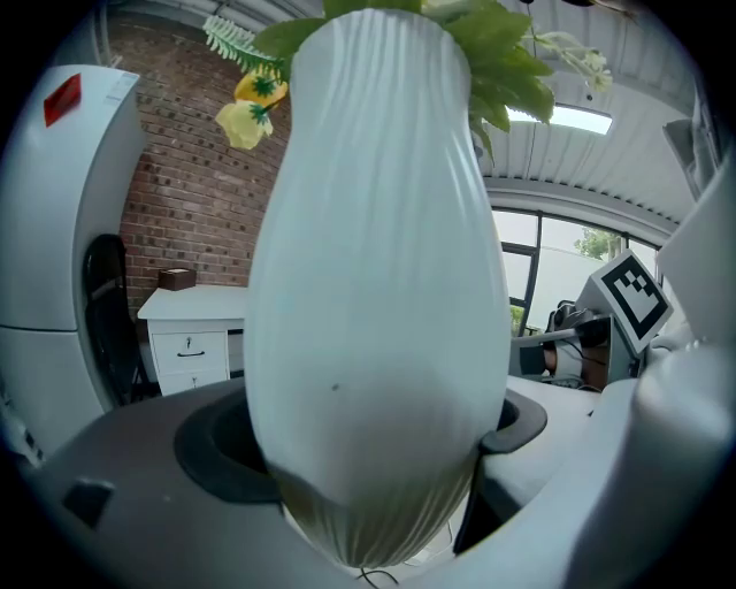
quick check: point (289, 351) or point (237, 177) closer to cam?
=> Point (289, 351).
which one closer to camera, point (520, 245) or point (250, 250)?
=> Point (250, 250).
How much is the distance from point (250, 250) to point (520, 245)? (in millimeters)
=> 3448 millimetres.
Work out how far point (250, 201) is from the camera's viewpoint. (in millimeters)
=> 996 millimetres.
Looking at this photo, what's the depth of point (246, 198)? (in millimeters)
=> 969 millimetres.
